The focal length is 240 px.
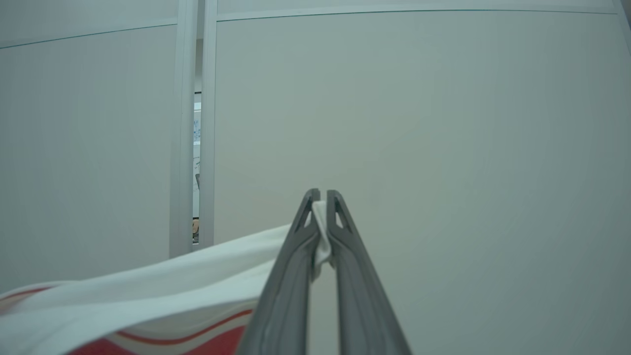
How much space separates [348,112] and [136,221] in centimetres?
49.1

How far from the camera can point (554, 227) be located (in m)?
0.431

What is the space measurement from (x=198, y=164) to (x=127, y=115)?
0.204 meters

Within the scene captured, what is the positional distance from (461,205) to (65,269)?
80.0 centimetres

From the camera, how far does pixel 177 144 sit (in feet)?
1.652

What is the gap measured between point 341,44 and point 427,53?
0.168 metres

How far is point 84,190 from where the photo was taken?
49.9 centimetres

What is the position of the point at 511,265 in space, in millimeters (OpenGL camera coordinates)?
(361, -162, -438)

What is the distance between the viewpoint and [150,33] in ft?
1.764

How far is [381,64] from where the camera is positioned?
477mm

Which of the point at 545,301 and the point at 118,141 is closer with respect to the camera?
the point at 545,301

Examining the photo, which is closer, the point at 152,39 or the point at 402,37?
the point at 402,37

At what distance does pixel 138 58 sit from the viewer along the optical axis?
53.7 cm

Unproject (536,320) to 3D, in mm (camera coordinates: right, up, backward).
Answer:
(405, -263, -427)

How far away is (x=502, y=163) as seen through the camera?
445 millimetres

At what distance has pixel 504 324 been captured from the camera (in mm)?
430

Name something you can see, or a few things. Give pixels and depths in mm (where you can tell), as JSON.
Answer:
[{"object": "white hem", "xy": [172, 280]}, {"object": "pale wall panel", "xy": [419, 123], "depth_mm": 465}]
